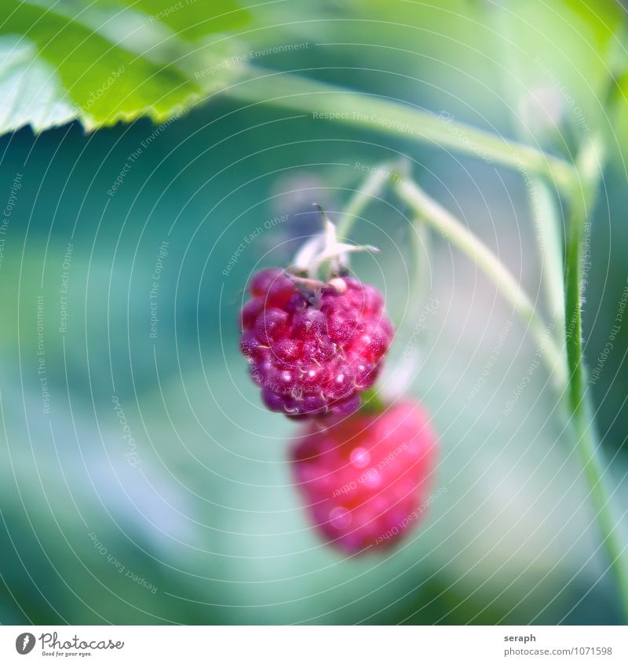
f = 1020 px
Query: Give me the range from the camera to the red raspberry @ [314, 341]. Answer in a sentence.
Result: I'd say 3.9 in.
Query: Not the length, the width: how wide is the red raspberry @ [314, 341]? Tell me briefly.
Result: 0.6 in wide.
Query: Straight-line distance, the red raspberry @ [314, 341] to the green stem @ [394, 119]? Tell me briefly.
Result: approx 1.4 in
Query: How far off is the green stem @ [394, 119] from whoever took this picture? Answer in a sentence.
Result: That's 4.8 in.
